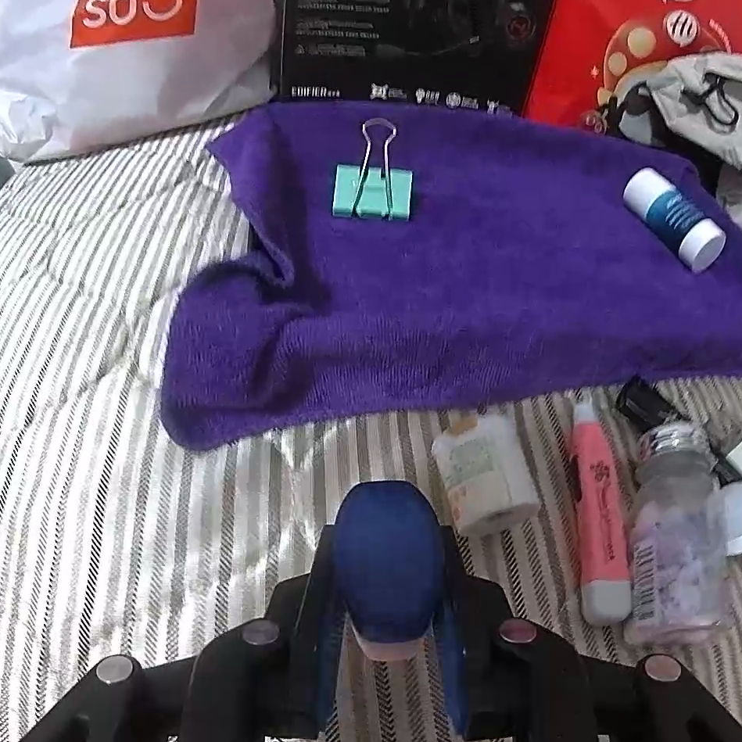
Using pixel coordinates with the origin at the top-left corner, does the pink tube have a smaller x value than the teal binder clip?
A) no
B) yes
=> A) no
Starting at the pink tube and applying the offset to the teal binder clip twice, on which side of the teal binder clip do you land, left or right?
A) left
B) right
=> A) left
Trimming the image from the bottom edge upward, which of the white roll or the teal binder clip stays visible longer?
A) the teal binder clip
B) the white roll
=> A) the teal binder clip
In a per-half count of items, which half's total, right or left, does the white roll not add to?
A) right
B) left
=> B) left
